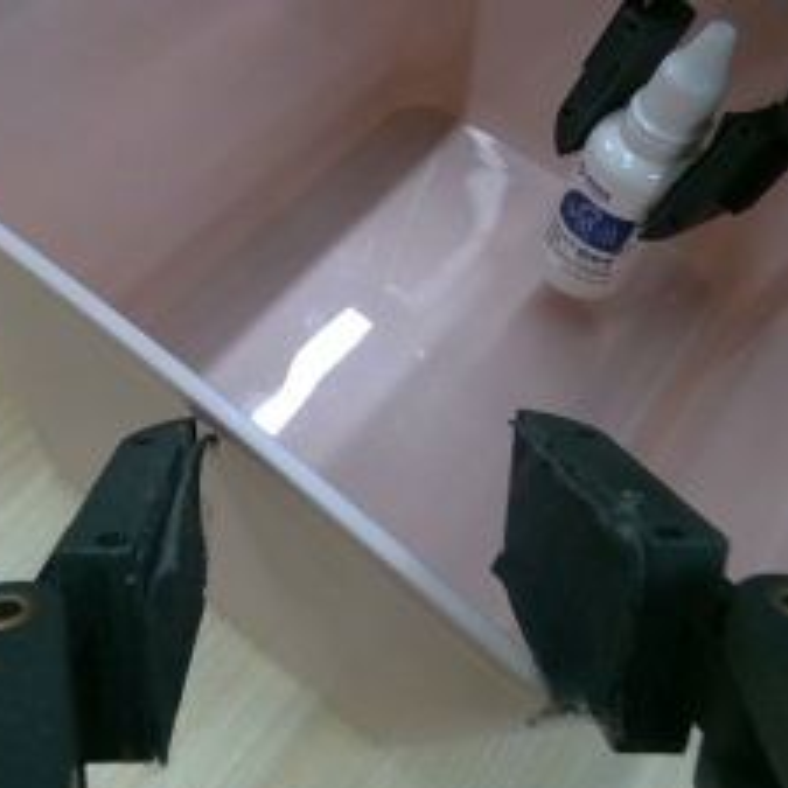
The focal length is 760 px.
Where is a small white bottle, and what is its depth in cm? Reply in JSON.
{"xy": [646, 138], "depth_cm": 18.9}
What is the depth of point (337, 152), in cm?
28.2
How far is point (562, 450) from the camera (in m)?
0.087
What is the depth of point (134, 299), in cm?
23.1
